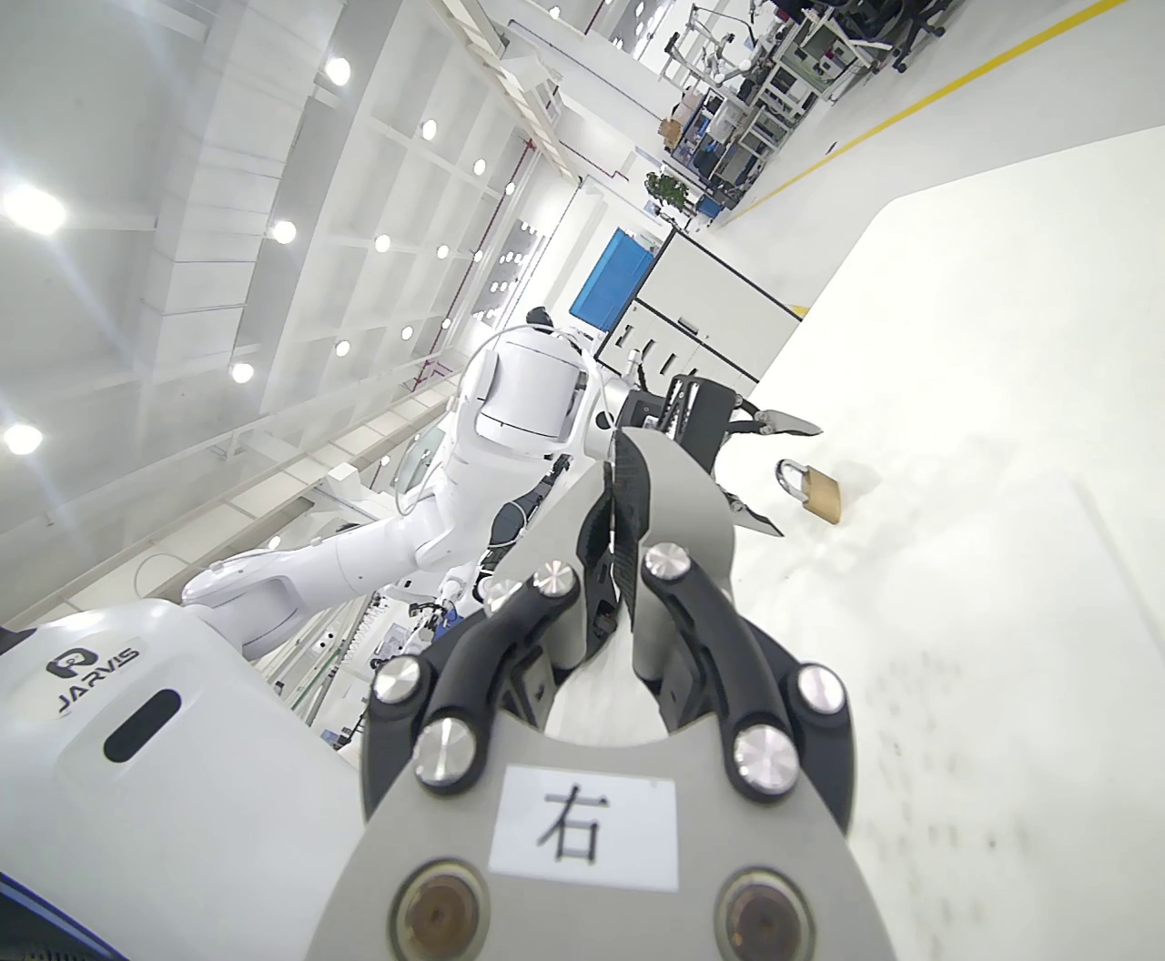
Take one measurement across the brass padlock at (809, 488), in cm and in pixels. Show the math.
Actual size ≈ 6.2 cm
Edges: (776, 470), (840, 505)
Size in the image = sqrt((840 - 776)^2 + (505 - 470)^2) = 73 px
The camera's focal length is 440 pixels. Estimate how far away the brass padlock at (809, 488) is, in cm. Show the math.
Depth = focal length * actual size / size in the image = 440 * 6.2 / 73 = 37.4 cm
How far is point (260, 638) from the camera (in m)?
0.530
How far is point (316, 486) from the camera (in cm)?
502.2
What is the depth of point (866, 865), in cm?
20.0
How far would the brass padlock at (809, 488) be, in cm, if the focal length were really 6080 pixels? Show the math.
Depth = focal length * actual size / size in the image = 6080 * 6.2 / 73 = 516.4 cm
